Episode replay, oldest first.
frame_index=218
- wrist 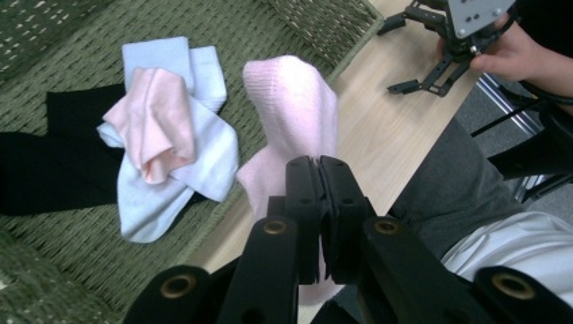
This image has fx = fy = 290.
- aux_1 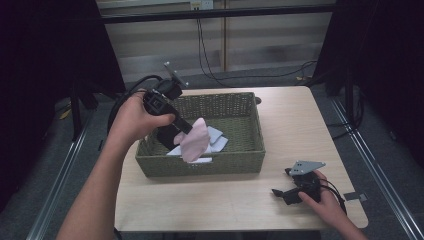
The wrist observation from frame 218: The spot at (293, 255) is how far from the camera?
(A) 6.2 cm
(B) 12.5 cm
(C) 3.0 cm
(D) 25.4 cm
A

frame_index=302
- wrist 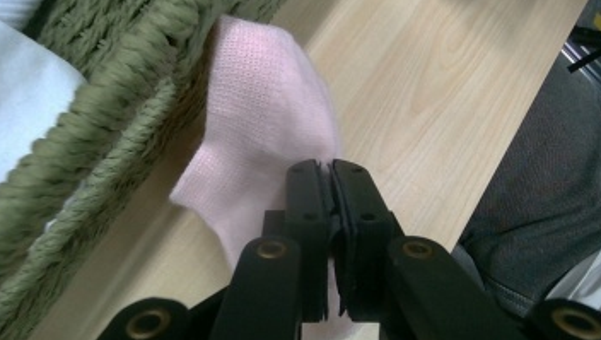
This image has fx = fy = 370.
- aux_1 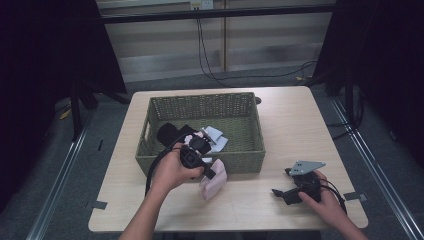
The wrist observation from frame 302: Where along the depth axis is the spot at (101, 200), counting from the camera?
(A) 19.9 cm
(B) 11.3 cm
B

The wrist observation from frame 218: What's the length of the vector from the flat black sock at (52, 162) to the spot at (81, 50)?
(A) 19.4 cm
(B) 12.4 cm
B

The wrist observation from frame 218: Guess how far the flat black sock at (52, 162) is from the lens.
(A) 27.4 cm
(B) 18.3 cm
A

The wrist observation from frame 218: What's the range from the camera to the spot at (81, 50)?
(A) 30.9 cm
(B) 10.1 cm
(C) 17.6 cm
A

